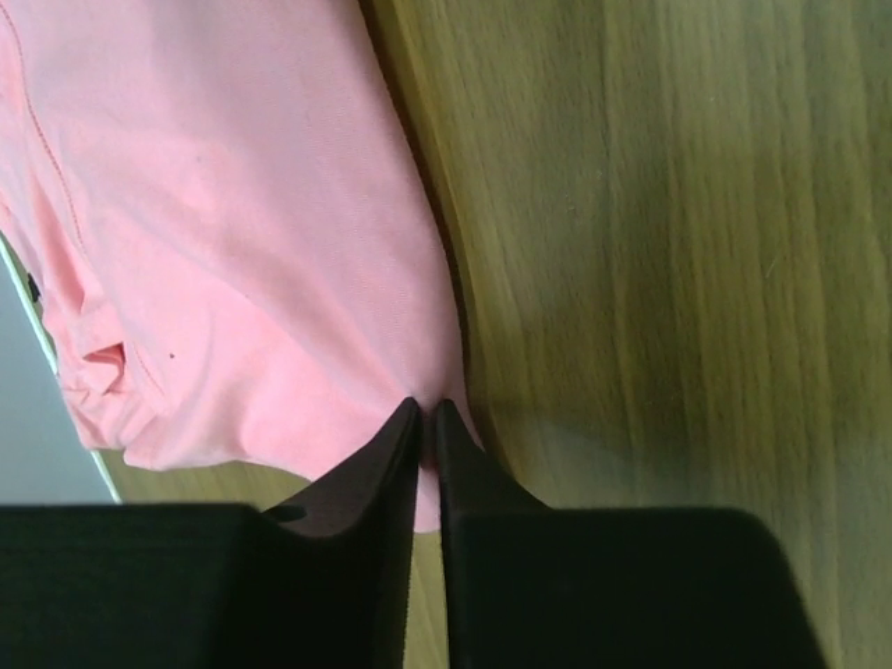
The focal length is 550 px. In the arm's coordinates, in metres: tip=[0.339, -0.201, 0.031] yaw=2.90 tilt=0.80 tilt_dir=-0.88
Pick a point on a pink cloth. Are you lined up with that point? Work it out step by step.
Pink cloth: pixel (215, 212)
Where the gripper would land if lowered vertically: (461, 381)
Gap right in the image ≈ -0.087 m
Gap up in the image ≈ 0.041 m
Image right, in the arm's axes = (cos(yaw), sin(yaw)) = (cos(2.90), sin(2.90)) = (-0.971, 0.239)
Image up, in the arm's axes = (-sin(yaw), cos(yaw)) = (-0.239, -0.971)
Move = gap right × image right + gap up × image up = -0.087 × (-0.971, 0.239) + 0.041 × (-0.239, -0.971) = (0.075, -0.061) m
New position = tip + move = (0.339, -0.201) + (0.075, -0.061) = (0.414, -0.262) m
Length of the move = √(0.075² + (-0.061)²) = 0.097 m
Lined up (within 0.02 m)? 0.097 ≥ 0.02, so no
